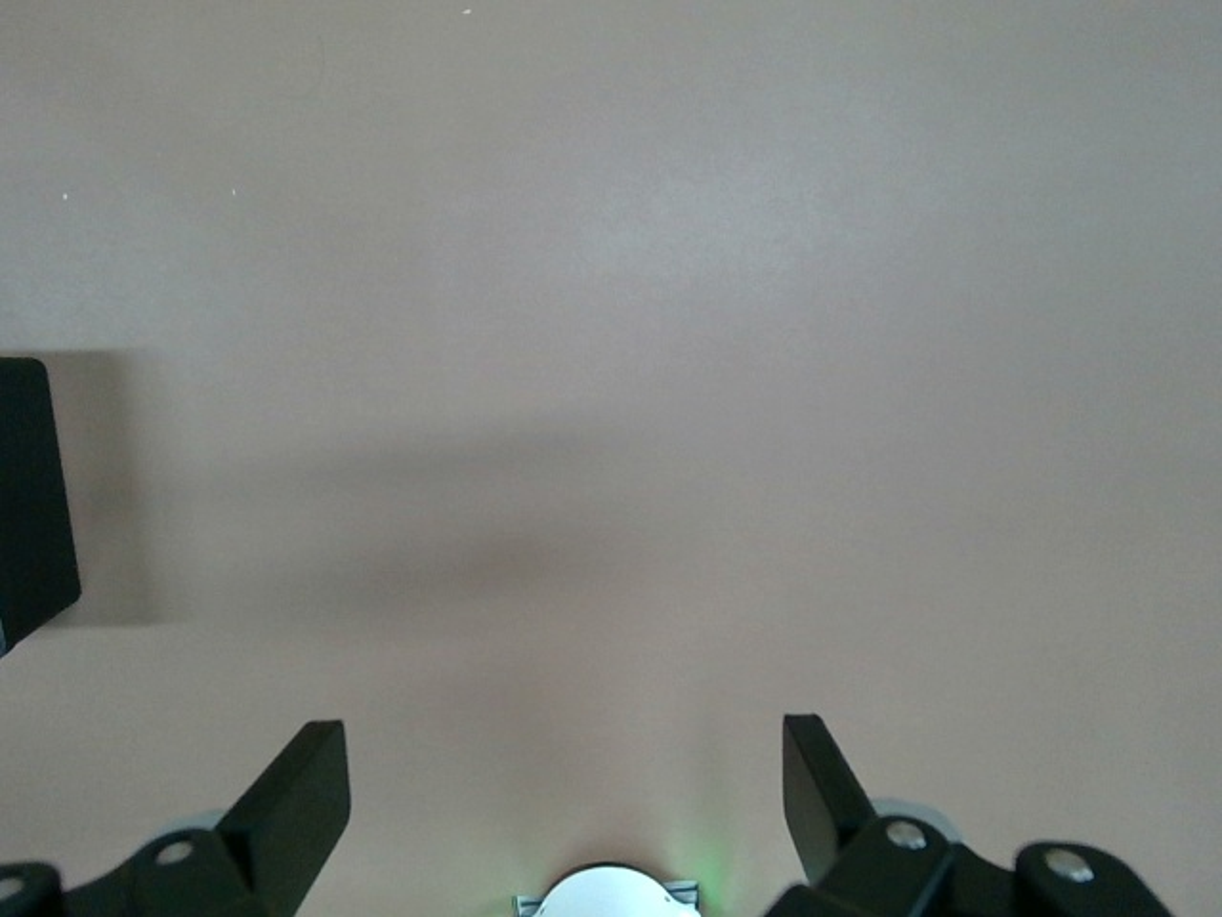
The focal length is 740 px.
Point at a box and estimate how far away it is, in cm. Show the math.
Pixel: (29, 499)
Edges: (41, 362), (41, 625)
Size in the image = 625 − 362 = 263 px
Real size ≈ 22.2 cm
Depth = focal length × real size / size in the image = 740 × 22.2 / 263 = 62.5 cm
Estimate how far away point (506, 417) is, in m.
0.65
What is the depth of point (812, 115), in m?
0.60
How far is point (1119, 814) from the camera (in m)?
0.73
